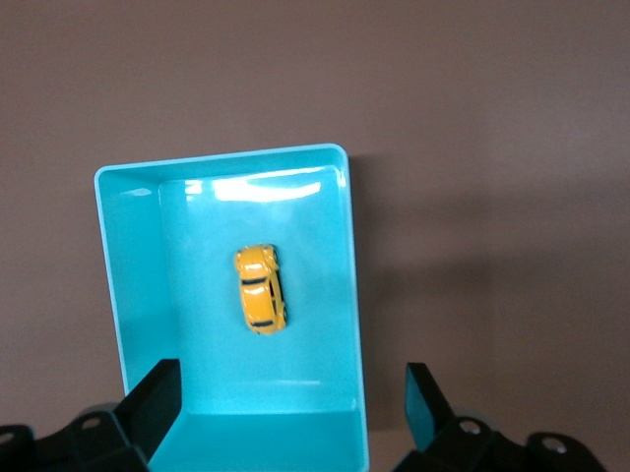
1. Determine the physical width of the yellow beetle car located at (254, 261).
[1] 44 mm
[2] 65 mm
[1]
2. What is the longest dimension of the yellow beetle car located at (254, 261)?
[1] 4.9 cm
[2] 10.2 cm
[2]
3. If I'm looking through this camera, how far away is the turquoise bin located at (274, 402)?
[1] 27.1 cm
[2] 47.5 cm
[2]
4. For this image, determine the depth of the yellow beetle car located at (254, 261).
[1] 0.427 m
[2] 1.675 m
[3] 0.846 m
[1]
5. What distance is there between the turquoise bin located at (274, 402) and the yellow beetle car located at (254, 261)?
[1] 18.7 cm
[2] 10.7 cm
[1]
